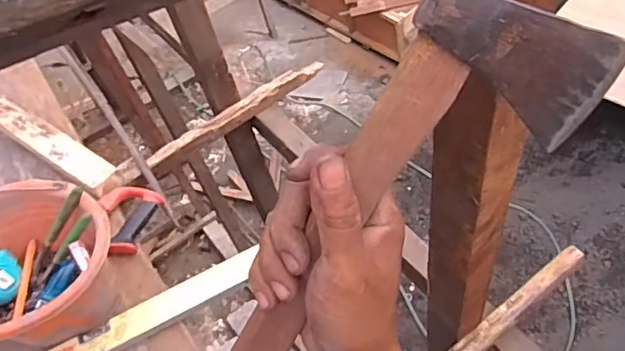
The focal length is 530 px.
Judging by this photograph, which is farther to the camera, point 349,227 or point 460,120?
point 460,120

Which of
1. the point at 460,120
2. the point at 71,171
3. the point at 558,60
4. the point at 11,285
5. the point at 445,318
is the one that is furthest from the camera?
the point at 71,171

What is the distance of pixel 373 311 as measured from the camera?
0.898ft

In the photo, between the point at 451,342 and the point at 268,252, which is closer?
the point at 268,252

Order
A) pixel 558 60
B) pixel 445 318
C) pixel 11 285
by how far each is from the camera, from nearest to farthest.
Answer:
pixel 558 60 → pixel 445 318 → pixel 11 285

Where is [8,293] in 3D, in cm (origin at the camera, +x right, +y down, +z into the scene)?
(-44.7, 18.0, 86.7)

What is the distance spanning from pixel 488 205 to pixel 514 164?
56mm

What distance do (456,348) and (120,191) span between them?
0.658 metres

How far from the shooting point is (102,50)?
8.268 feet

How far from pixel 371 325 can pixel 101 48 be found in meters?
2.501

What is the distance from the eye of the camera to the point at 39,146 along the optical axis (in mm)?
1097

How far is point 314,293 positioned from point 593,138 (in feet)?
8.946

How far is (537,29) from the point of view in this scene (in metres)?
0.234

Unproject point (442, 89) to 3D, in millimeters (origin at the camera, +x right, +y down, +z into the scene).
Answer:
(63, -41, 250)

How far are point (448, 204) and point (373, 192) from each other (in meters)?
0.305

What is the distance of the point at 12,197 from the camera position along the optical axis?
88.0 cm

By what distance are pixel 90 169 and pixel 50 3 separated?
38.13 inches

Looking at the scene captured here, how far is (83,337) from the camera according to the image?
2.815 ft

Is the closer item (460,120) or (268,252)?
(268,252)

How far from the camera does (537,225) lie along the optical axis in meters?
2.599

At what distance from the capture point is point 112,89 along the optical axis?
272.1 cm

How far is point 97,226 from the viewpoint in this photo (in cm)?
79.6

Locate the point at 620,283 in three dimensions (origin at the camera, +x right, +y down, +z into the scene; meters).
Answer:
(1.388, 0.486, 2.218)
